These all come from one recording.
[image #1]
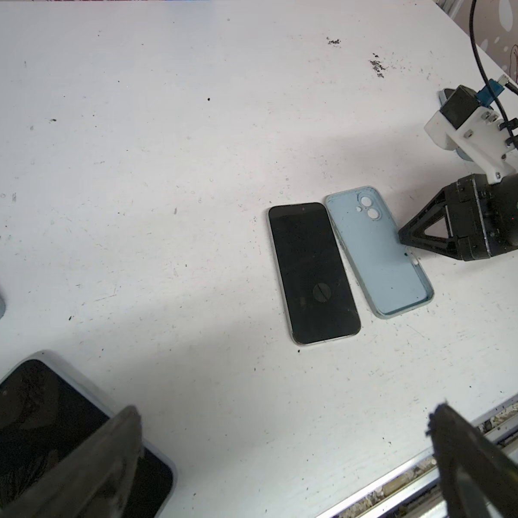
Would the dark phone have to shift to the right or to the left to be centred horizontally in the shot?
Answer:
Right.
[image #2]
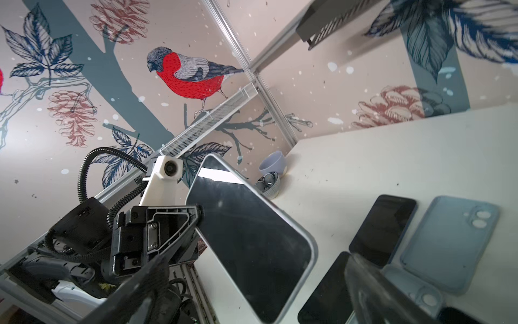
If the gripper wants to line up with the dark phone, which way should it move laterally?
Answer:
Right.
